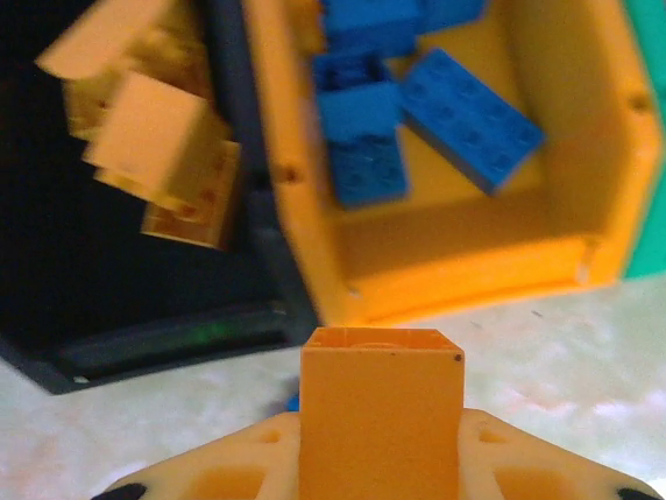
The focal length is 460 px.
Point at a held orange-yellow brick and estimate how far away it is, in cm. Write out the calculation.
Location: (376, 437)
Endpoints: (300, 435), (457, 438)
Apparent size = sqrt((457 - 300)^2 + (438 - 435)^2) = 157 px
Real size: about 2.8 cm
Depth = focal length * real size / apparent size = 460 * 2.8 / 157 = 8.2 cm
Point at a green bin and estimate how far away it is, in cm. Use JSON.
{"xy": [658, 198], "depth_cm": 15.6}
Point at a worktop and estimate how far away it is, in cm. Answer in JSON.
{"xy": [606, 373], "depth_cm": 21.3}
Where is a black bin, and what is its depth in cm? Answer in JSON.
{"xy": [151, 350], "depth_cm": 18.3}
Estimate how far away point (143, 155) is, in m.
0.170
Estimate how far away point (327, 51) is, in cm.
20.8
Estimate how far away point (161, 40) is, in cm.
18.0
